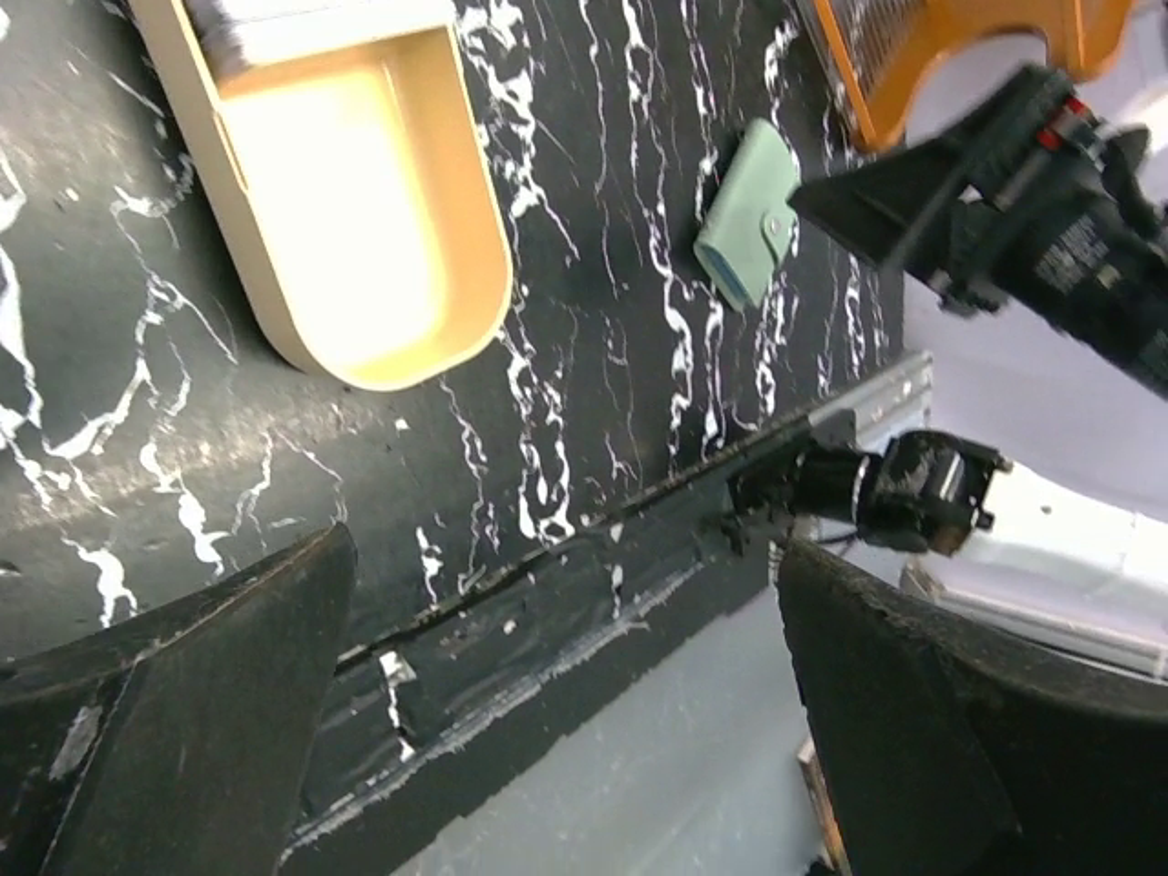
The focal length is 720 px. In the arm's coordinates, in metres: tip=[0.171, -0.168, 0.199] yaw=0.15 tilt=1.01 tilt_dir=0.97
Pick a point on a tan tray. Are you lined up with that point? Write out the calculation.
Tan tray: pixel (338, 159)
Where the gripper would land if it went straight down: (215, 424)
Gap right in the picture ~ 0.055 m
Gap up in the picture ~ 0.102 m
Picture right, in the arm's axes = (cos(yaw), sin(yaw)) = (cos(0.15), sin(0.15)) = (0.989, 0.149)
Picture up, in the arm's axes = (-sin(yaw), cos(yaw)) = (-0.149, 0.989)
Move = gap right * picture right + gap up * picture up = 0.055 * (0.989, 0.149) + 0.102 * (-0.149, 0.989) = (0.039, 0.109) m
New position = tip + move = (0.171, -0.168) + (0.039, 0.109) = (0.210, -0.059) m
Length of the move = sqrt(0.039**2 + 0.109**2) = 0.116 m
Lined up (within 0.02 m)? 0.116 >= 0.02, so no
